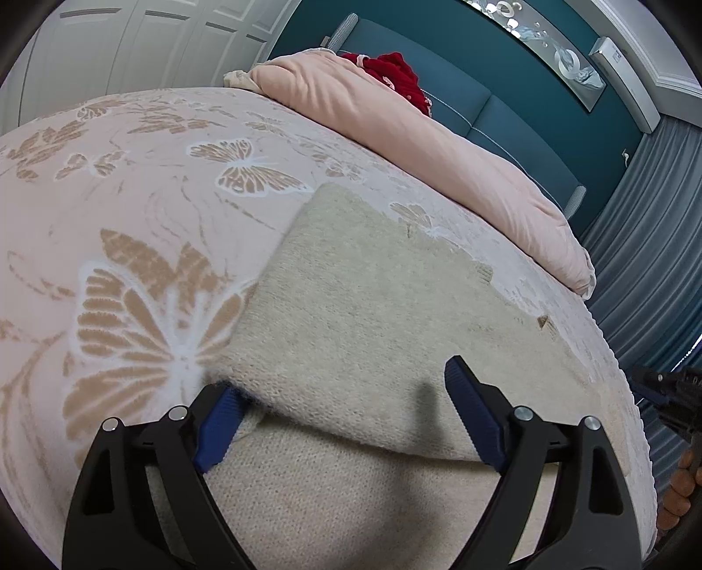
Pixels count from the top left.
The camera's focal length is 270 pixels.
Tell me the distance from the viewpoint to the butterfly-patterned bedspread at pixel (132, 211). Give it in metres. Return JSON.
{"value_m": 0.151}
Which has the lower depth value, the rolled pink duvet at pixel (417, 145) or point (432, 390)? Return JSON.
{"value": "point (432, 390)"}
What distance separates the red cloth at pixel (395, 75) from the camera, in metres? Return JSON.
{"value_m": 0.834}
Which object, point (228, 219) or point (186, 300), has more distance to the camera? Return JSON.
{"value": "point (228, 219)"}
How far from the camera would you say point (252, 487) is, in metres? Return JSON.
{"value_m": 0.080}
